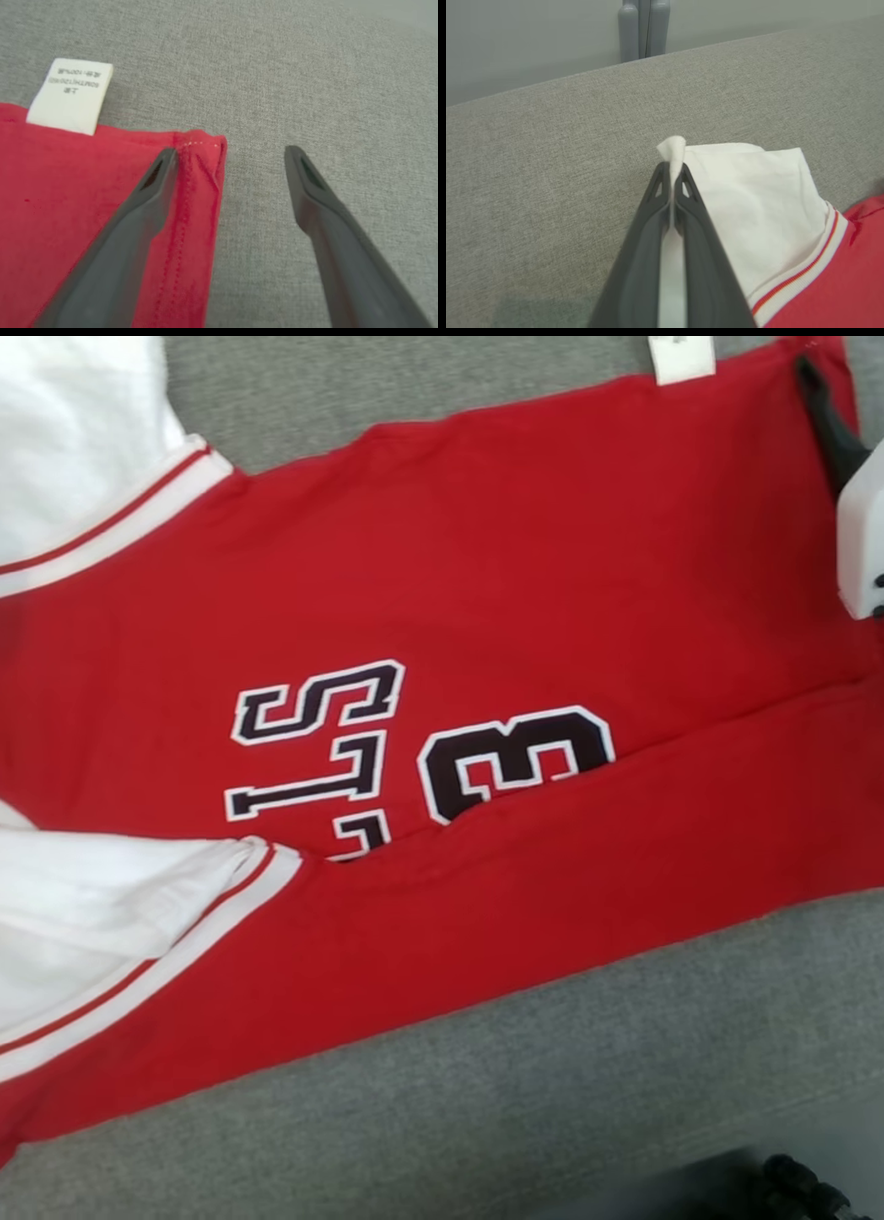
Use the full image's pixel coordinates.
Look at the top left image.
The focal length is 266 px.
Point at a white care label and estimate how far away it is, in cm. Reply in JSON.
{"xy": [72, 94], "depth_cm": 10.7}
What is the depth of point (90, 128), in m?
0.11
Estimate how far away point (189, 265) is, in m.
0.10
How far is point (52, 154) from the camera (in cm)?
10.4
